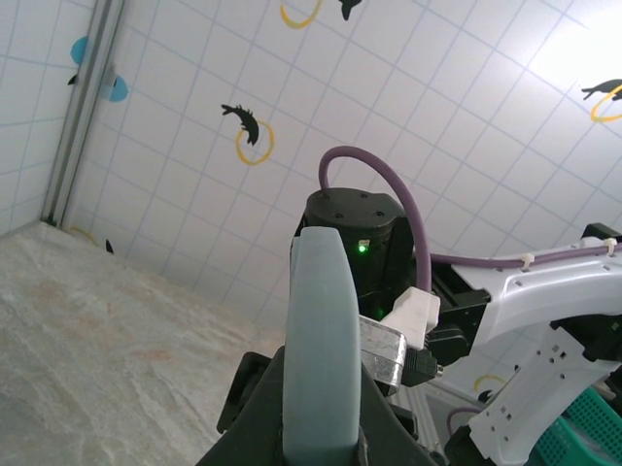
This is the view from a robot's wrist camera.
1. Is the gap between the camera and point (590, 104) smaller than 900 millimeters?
yes
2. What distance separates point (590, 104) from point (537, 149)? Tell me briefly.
~107 millimeters
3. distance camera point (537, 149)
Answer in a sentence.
The depth is 677 millimeters.
